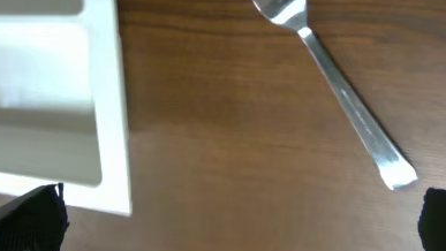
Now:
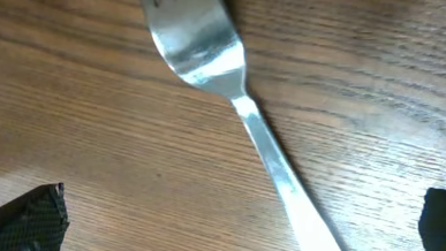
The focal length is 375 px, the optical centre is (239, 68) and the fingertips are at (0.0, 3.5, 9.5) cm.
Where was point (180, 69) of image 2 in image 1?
[269, 14]
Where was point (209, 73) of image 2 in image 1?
[286, 16]
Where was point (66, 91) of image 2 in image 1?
[189, 55]
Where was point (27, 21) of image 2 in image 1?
[165, 11]
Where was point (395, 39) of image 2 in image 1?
out of view
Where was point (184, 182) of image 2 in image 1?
[272, 107]
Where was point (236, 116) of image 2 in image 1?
[304, 48]
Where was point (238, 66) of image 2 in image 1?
[302, 10]
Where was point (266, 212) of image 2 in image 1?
[333, 120]
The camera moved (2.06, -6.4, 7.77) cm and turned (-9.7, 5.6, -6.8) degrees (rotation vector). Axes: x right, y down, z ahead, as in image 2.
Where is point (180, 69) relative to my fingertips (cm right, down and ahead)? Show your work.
In image 1: (269, 14)
Lens distortion: small
Without the rotation = (269, 14) rotated by (9.7, -5.6, 6.8) degrees = (243, -51)
Shift in y = -51 - 69 = -120 px
Pixels from centre = -51 - 68 = -119 px
Depth = (focal length * move down - pixels from centre * move ahead) / shift = (375 * (-6.4) - (-119) * 7.77) / (-120) = (-2400 - (-924.63)) / (-120) = -1475.37 / (-120) = 12.3 cm
Right of the camera = (x - centre x) * depth / focal length = (180 - 239) * 12.3 / 375 = -1.9 cm
Down from the camera = (y - centre y) * depth / focal length = (69 - 68) * 12.3 / 375 = 0.0 cm
From the fingertips = (right, down, depth) - fingertips = (-1.9, 0.0, 12.3) - (0.0, 3.5, 9.5) = (-1.9, -3.5, 2.8) cm
Between the fingers? no
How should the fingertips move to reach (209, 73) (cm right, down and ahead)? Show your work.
In image 1: (286, 16)
Lens distortion: small
Without the rotation = (286, 16) rotated by (9.7, -5.6, 6.8) degrees = (260, -46)
Shift in y = -46 - 73 = -119 px
Pixels from centre = -46 - 68 = -114 px
Depth = (focal length * move down - pixels from centre * move ahead) / shift = (375 * (-6.4) - (-114) * 7.77) / (-119) = (-2400 - (-885.78)) / (-119) = -1514.22 / (-119) = 12.7 cm
Right of the camera = (x - centre x) * depth / focal length = (209 - 239) * 12.7 / 375 = -1.0 cm
Down from the camera = (y - centre y) * depth / focal length = (73 - 68) * 12.7 / 375 = 0.2 cm
From the fingertips = (right, down, depth) - fingertips = (-1.0, 0.2, 12.7) - (0.0, 3.5, 9.5) = (-1.0, -3.3, 3.2) cm
Between the fingers? no
